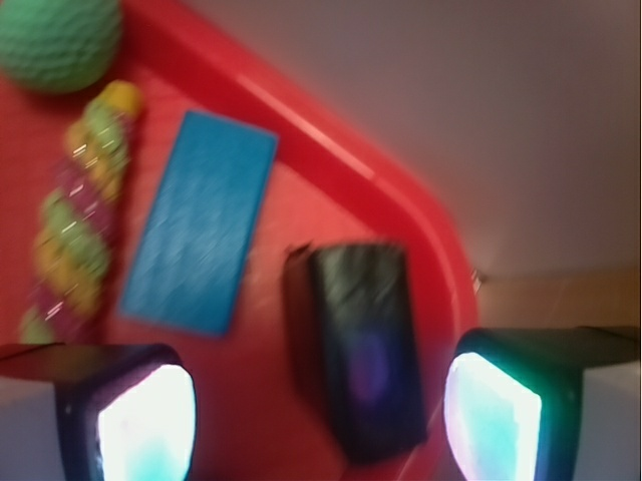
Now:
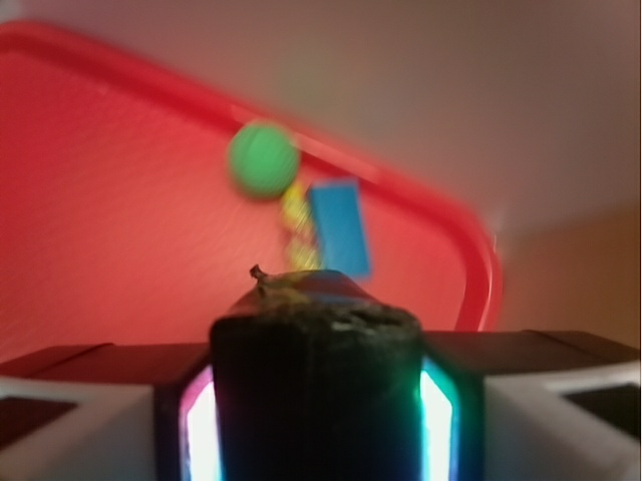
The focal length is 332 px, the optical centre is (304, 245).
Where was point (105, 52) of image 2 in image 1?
out of view
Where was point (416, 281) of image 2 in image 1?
hidden
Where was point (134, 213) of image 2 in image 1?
out of view
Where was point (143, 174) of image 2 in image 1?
out of view
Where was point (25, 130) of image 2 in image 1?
out of view
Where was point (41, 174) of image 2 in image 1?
out of view
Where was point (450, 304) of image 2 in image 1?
hidden
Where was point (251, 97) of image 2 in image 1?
out of view
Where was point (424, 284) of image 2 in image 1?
hidden
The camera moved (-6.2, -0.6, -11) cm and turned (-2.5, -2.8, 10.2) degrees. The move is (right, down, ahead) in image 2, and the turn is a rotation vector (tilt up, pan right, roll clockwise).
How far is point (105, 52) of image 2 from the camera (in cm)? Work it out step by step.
Same point in image 1: out of view, so can't triangulate
Depth ≈ 19.0 cm
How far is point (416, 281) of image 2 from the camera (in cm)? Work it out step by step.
Same point in image 1: hidden, so can't triangulate
Depth ≈ 22.3 cm
